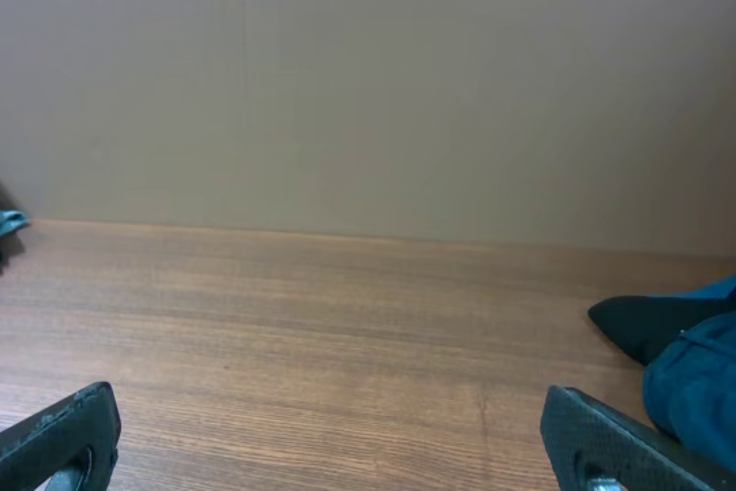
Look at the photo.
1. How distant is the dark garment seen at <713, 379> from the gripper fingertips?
324 mm.
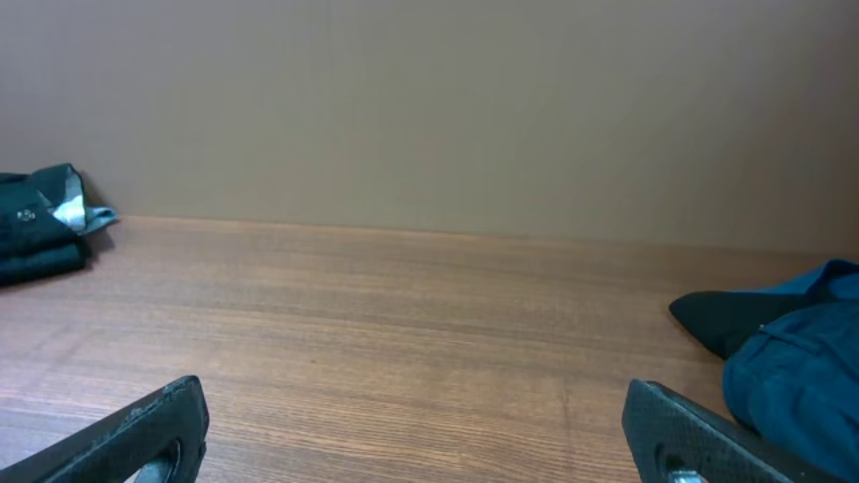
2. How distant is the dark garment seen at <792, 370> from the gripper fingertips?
325 mm.
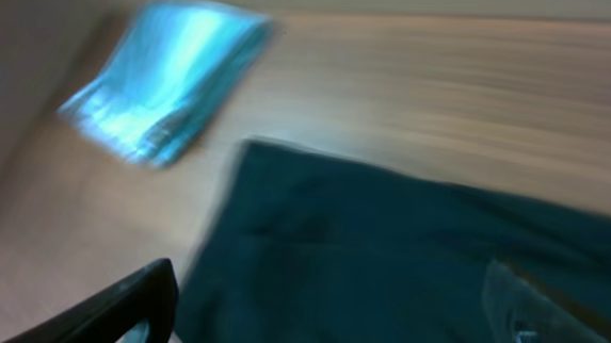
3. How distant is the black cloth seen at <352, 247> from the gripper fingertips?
270 mm.
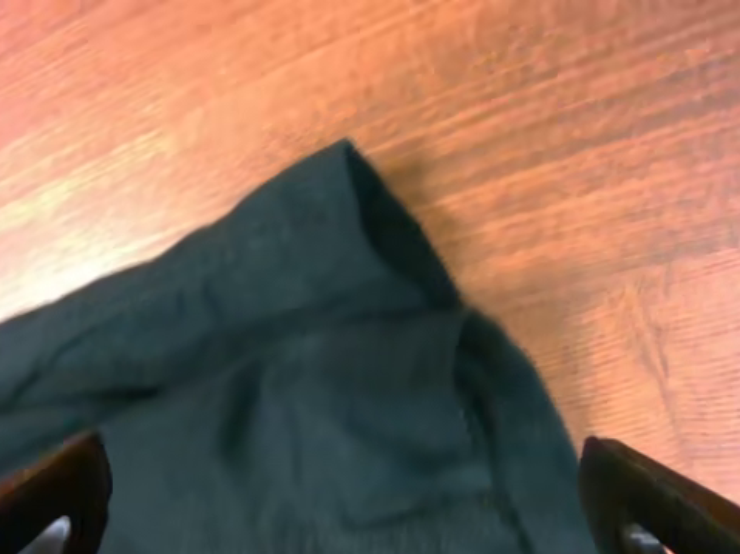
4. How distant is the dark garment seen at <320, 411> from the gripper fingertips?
85 mm.
